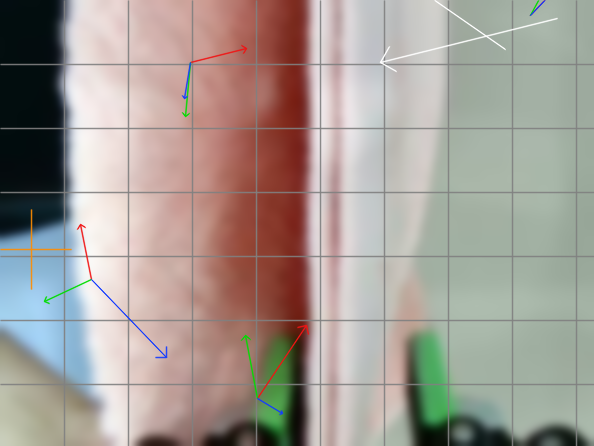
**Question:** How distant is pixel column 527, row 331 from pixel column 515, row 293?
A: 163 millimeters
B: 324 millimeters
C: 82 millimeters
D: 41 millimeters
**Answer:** D

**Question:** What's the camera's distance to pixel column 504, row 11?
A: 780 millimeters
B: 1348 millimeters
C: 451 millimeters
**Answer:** C

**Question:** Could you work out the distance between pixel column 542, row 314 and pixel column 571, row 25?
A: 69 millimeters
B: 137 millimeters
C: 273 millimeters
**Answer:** C

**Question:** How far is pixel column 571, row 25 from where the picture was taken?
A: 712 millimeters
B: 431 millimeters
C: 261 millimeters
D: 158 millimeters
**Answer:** B

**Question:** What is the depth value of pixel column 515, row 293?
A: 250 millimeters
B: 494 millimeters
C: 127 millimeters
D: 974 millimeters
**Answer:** B

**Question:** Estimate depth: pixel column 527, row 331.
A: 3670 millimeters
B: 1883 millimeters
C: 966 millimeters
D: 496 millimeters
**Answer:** D

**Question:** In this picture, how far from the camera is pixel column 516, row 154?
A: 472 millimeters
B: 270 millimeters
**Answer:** A

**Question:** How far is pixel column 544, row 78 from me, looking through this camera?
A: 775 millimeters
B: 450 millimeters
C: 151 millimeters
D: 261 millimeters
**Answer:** B

